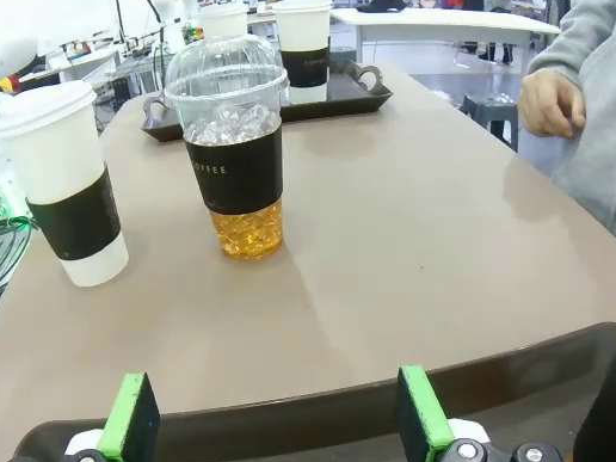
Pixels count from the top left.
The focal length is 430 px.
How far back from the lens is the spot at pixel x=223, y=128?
Roughly 286 millimeters from the viewpoint.

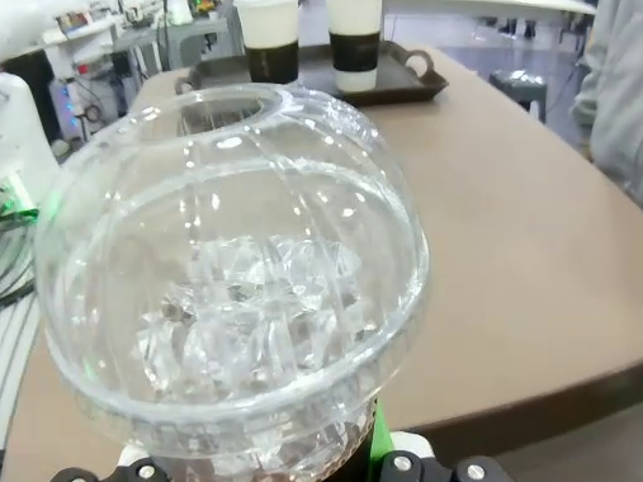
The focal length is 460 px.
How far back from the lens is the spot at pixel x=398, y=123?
Roughly 581 millimeters from the viewpoint.

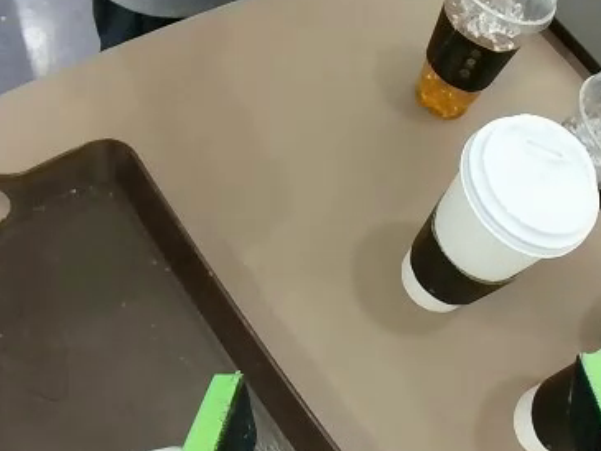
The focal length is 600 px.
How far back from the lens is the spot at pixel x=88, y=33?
Roughly 1520 millimeters from the viewpoint.

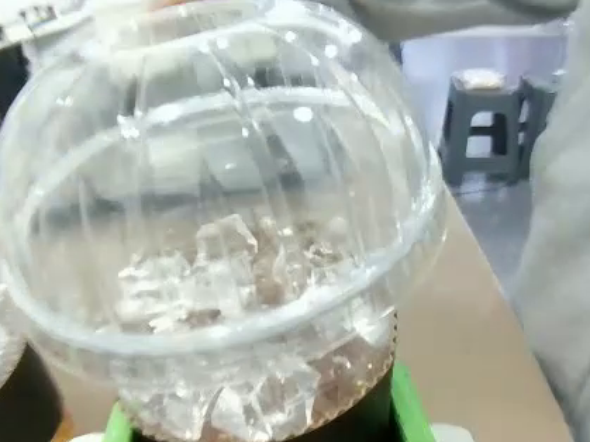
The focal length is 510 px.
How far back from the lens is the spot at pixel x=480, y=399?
Roughly 300 millimeters from the viewpoint.

